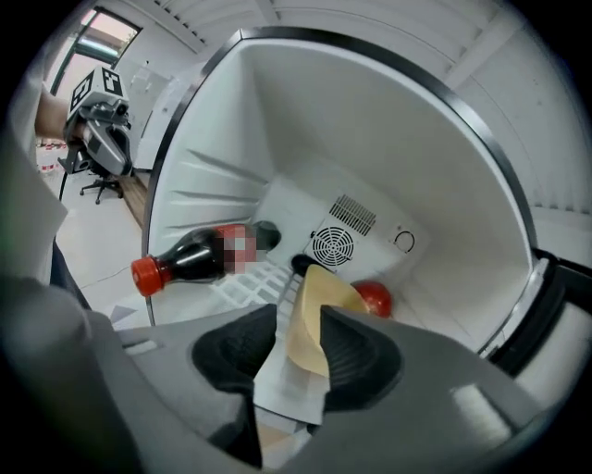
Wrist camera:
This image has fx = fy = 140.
<question>Along the viewing direction, how far away is the cola bottle near (199, 257), in cm? Number only.</question>
<answer>11</answer>
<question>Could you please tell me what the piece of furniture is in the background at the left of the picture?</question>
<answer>An office chair</answer>
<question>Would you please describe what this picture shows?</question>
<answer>A gripper holds a pale yellow object at the opening of a small white fridge-like compartment, which has a dark bottle with a red cap and a round red object inside.</answer>
<question>Find the depth of the spot at (222, 205). [cm] Number only.</question>
<answer>18</answer>
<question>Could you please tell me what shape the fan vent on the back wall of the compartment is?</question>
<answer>Round</answer>
